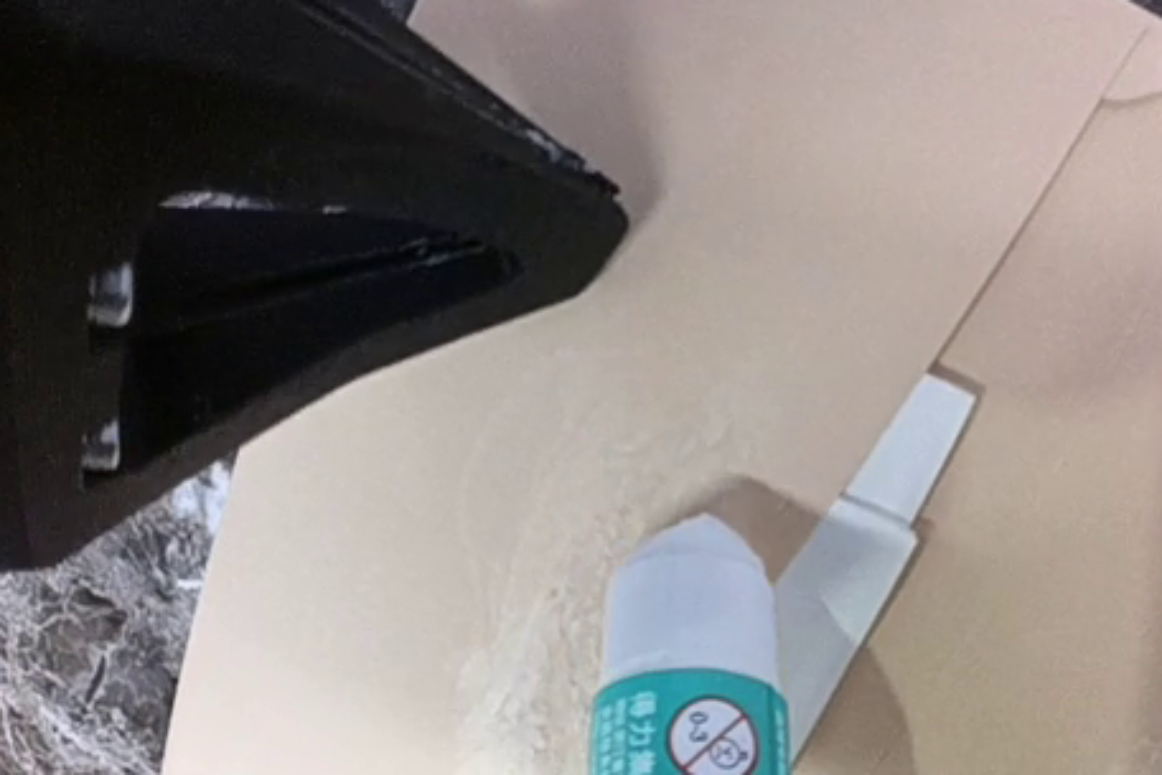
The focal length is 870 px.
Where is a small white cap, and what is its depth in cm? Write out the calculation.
Pixel: (692, 600)
Endpoints: (608, 600), (771, 600)
Span in pixels = 771 - 608 = 163 px
Physical span ~ 1.9 cm
Distance from the camera = focal length * physical span / span in pixels = 870 * 1.9 / 163 = 10.1 cm
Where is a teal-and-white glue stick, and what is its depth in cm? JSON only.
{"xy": [692, 753], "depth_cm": 8.2}
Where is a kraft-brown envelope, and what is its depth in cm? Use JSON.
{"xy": [835, 92], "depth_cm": 10.4}
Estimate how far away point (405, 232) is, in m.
0.10
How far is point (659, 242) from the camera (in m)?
0.11
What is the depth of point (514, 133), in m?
0.09
